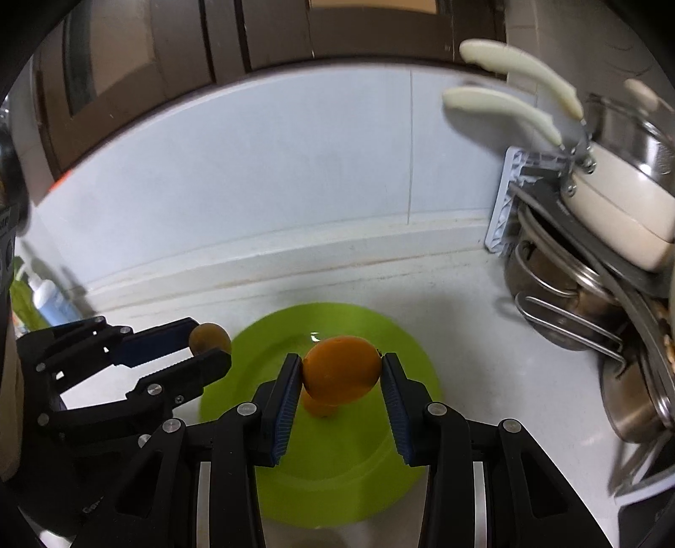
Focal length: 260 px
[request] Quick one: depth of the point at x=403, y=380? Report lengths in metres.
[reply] 0.096 metres
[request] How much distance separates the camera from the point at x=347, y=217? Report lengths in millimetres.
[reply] 318 millimetres
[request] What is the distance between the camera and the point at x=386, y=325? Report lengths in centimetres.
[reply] 25.8 centimetres
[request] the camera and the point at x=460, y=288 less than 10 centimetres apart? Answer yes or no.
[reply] no
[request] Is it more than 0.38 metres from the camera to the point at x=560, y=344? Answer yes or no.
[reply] no
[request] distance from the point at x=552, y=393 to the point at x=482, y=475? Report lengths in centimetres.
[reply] 12.2 centimetres
